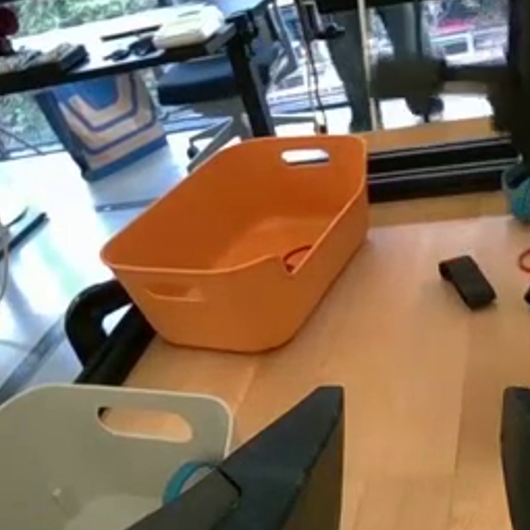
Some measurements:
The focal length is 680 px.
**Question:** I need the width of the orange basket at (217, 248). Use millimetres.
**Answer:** 214

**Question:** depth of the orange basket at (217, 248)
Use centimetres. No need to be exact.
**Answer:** 57

